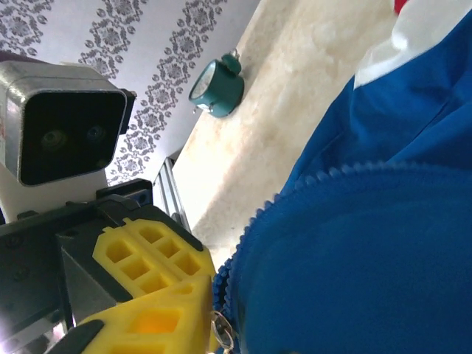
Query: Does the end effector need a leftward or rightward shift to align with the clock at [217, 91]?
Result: left
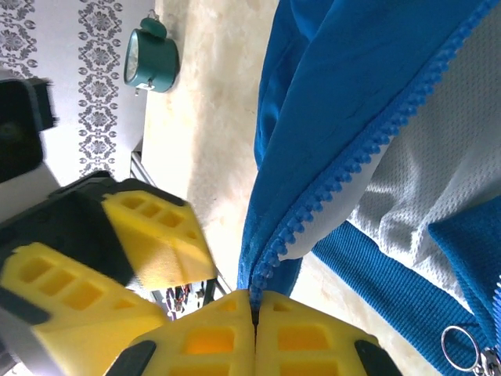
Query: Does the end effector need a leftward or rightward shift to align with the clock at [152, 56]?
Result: left
